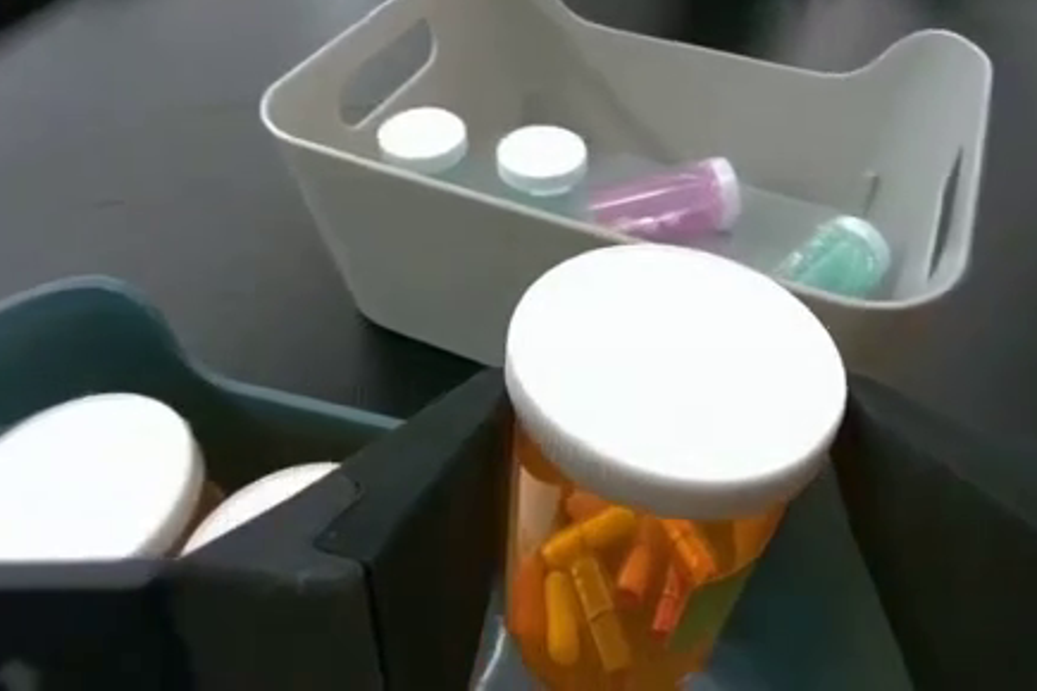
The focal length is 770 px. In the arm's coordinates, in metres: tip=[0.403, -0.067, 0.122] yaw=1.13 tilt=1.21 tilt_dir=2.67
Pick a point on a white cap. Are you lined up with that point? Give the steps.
White cap: at (668, 387)
Where the gripper would land if it went straight down: (676, 403)
Error right in the picture: about -0.003 m
Error up in the picture: about -0.009 m (measured in the arm's xy plane; from this camera angle, the point appears above the landing spot)
Picture right, in the arm's axes = (cos(yaw), sin(yaw)) = (cos(1.13), sin(1.13)) = (0.427, 0.904)
Picture up, in the arm's axes = (-sin(yaw), cos(yaw)) = (-0.904, 0.427)
Move = error right * picture right + error up * picture up = -0.003 * (0.427, 0.904) + (-0.009) * (-0.904, 0.427) = (0.007, -0.007) m
Target = tip + move = (0.403, -0.067) + (0.007, -0.007) = (0.410, -0.074) m
Length of the move = sqrt(0.007^2 + (-0.007)^2) = 0.010 m
Lined up (within 0.02 m)? 0.010 < 0.02, so yes
